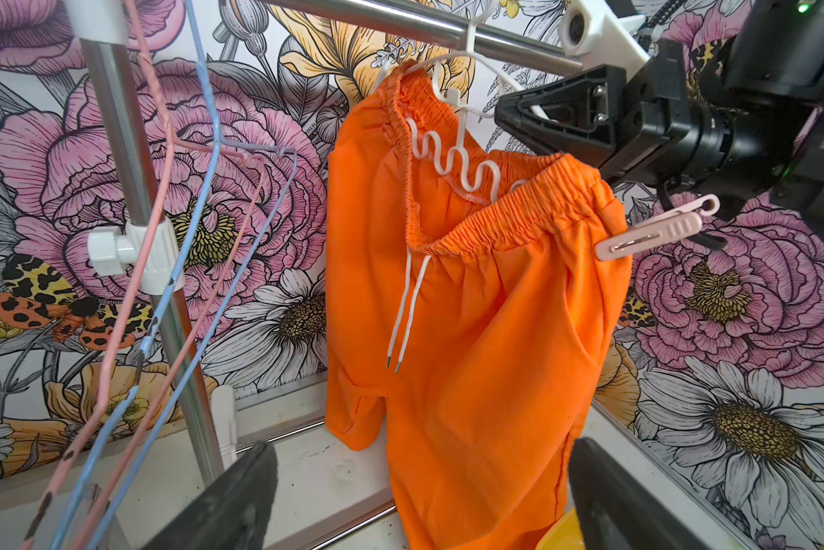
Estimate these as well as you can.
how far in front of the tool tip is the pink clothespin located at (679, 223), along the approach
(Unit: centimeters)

about 12.1 cm

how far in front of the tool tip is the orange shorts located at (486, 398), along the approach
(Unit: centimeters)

about 14.8 cm

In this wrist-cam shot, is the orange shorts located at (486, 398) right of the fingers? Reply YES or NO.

YES

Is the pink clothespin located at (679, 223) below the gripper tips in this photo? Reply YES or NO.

NO

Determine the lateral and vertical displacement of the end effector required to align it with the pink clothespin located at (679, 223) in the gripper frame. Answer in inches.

5.7 in to the right / 0.9 in up

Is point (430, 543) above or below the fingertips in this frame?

below

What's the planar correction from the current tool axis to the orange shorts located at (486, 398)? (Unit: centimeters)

5.0 cm to the right / 13.3 cm down

